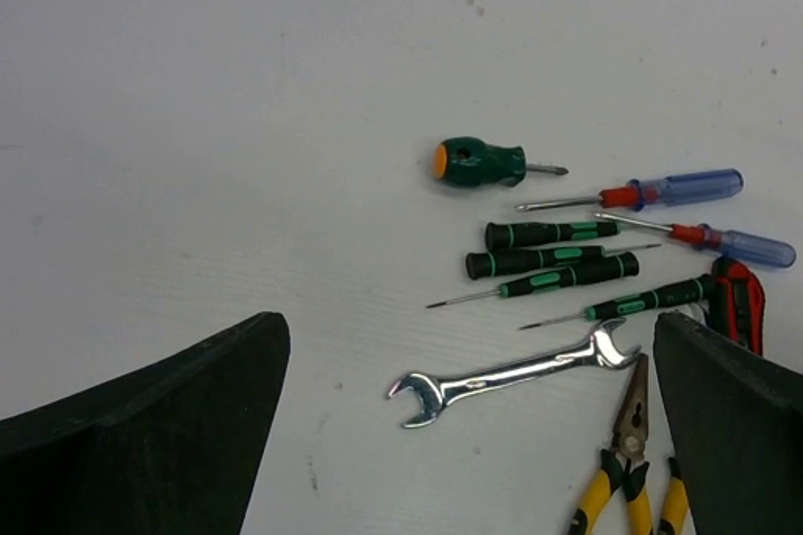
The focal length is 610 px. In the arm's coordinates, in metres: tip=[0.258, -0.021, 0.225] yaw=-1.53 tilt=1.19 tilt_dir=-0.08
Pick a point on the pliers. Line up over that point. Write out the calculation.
Pliers: pixel (616, 476)
Where the gripper would land: (376, 390)
Offset right in the image ≈ 0.149 m
Offset up in the image ≈ -0.051 m
Image right, in the arm's axes = (cos(yaw), sin(yaw)) = (cos(-1.53), sin(-1.53)) = (0.041, -0.999)
Image up, in the arm's axes = (-sin(yaw), cos(yaw)) = (0.999, 0.041)
Move = offset right × image right + offset up × image up = 0.149 × (0.041, -0.999) + (-0.051) × (0.999, 0.041) = (-0.045, -0.151) m
Target = tip + move = (0.258, -0.021) + (-0.045, -0.151) = (0.213, -0.172) m
Distance to move = √((-0.045)² + (-0.151)²) = 0.158 m
Lined up before the move (within 0.02 m)? 0.158 ≥ 0.02, so no
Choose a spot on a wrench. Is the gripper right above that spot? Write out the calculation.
Wrench: pixel (594, 351)
Where the gripper would land: (376, 390)
Offset right in the image ≈ 0.140 m
Offset up in the image ≈ 0.027 m
Image right, in the arm's axes = (cos(yaw), sin(yaw)) = (cos(-1.53), sin(-1.53)) = (0.041, -0.999)
Image up, in the arm's axes = (-sin(yaw), cos(yaw)) = (0.999, 0.041)
Move = offset right × image right + offset up × image up = 0.140 × (0.041, -0.999) + 0.027 × (0.999, 0.041) = (0.033, -0.139) m
Target = tip + move = (0.258, -0.021) + (0.033, -0.139) = (0.291, -0.160) m
Distance to move = √(0.033² + (-0.139)²) = 0.143 m
Lined up (within 0.02 m)? 0.143 ≥ 0.02, so no
